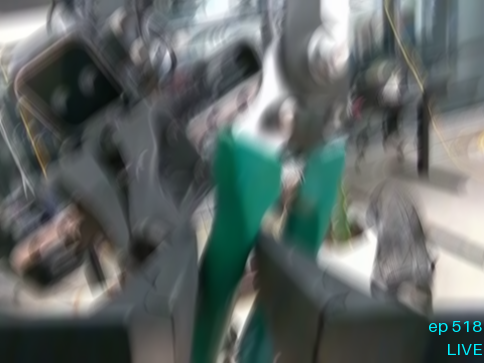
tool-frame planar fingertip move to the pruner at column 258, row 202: 0.7 cm to the right, 1.6 cm up.
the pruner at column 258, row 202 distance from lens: 9.6 cm.
